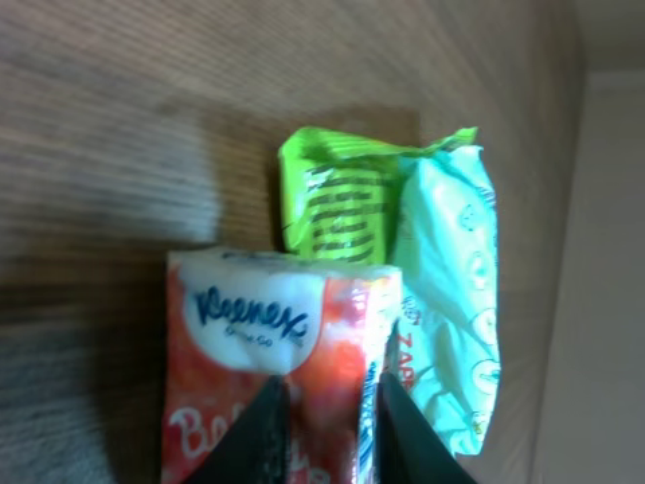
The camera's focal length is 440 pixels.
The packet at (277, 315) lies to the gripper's left.
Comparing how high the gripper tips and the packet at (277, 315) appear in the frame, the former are lower.
